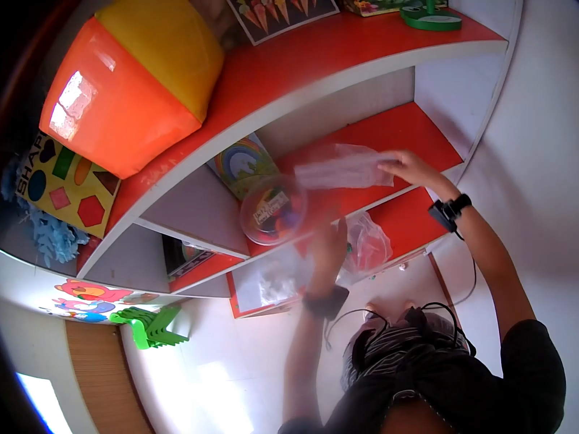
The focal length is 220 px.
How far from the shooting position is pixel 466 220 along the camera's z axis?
28.4cm

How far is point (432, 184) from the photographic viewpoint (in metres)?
0.327

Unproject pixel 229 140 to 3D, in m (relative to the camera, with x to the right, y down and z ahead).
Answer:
(-0.067, -0.082, 0.225)

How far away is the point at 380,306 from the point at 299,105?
4.359 feet

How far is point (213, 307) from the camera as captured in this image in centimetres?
189.5

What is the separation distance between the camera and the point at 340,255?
364mm

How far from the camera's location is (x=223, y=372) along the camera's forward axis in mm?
1917

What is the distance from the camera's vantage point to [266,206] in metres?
0.514

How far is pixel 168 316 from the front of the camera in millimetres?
1928

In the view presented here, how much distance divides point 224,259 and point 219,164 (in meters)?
0.263

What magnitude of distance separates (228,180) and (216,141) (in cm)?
38.3

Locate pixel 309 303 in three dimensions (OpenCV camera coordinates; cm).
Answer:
(3.3, 15.2, 36.8)

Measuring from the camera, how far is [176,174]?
24.3 cm

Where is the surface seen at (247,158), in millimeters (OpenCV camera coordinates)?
(-111, -149, 553)

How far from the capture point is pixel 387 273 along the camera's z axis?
4.202 ft
